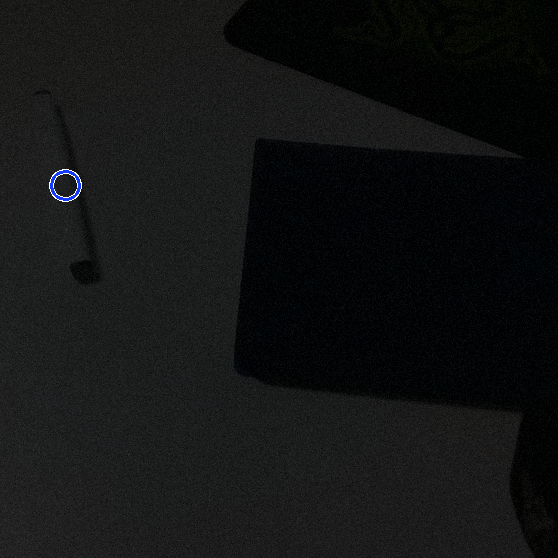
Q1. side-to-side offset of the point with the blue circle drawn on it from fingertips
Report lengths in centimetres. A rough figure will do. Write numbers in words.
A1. left eight centimetres

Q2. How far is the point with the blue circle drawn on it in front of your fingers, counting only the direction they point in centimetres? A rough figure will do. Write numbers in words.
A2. thirty-two centimetres

